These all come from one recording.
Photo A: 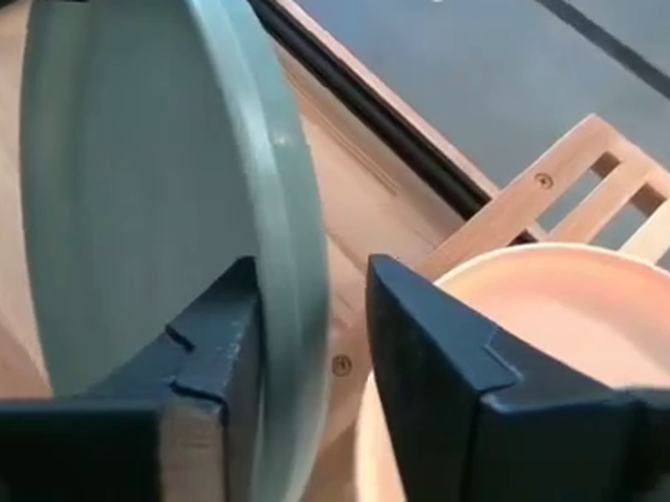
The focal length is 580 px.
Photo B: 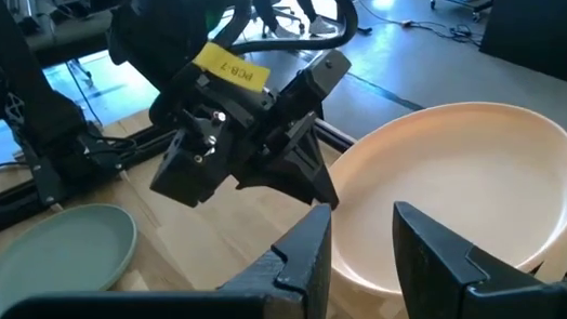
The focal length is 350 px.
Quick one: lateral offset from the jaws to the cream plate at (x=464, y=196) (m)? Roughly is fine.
0.09 meters to the right
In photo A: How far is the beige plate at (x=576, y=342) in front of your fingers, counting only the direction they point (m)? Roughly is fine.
0.11 meters
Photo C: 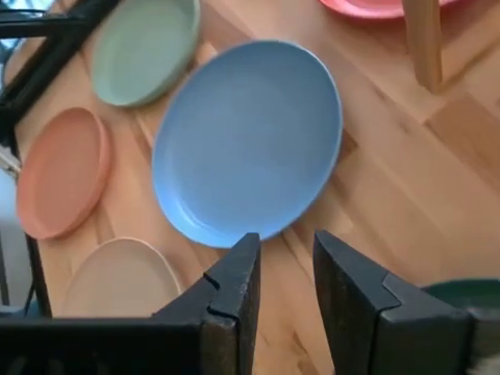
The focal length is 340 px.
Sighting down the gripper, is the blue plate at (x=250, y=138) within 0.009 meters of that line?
No
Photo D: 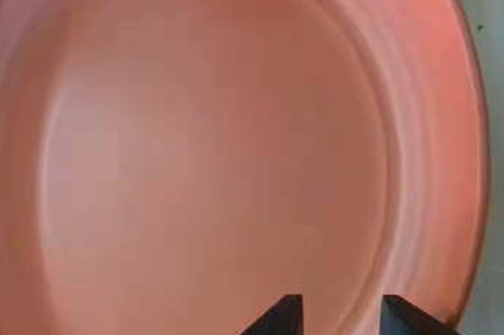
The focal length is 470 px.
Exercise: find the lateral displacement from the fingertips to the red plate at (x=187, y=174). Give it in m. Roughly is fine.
0.05 meters to the left
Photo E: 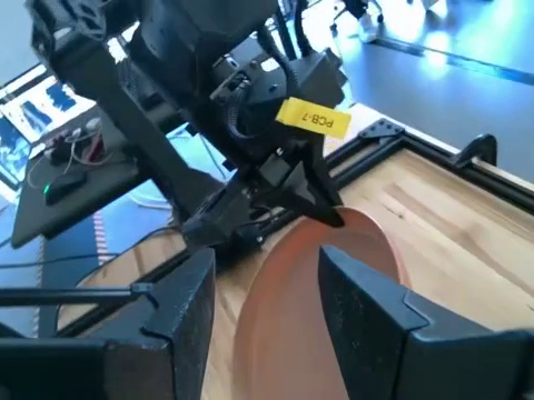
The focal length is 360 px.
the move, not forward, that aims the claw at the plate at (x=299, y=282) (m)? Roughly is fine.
0.05 meters to the right and 0.12 meters down
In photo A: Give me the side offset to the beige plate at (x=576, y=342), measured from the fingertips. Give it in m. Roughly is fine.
0.12 meters to the right
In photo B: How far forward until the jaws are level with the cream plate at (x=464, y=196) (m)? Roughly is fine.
0.13 meters
